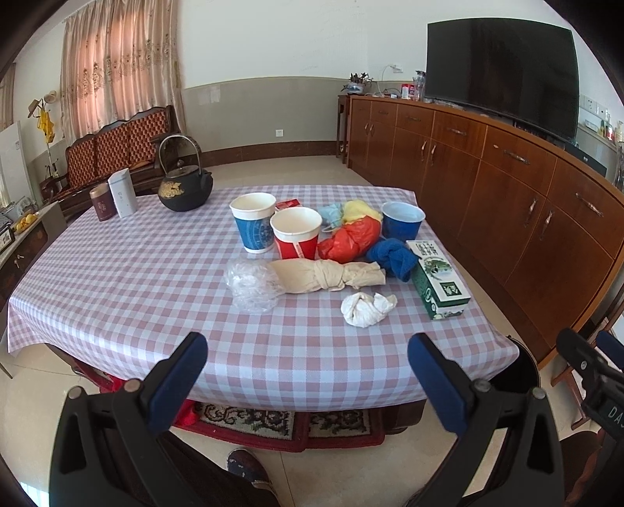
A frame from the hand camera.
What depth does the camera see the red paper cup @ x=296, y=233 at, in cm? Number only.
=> 29.2
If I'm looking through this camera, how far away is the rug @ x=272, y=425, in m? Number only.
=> 0.460
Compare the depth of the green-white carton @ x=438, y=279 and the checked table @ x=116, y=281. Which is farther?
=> checked table
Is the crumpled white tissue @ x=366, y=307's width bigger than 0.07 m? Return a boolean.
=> False
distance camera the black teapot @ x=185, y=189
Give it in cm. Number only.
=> 48.4
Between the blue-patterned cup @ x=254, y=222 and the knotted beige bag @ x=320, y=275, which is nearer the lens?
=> knotted beige bag
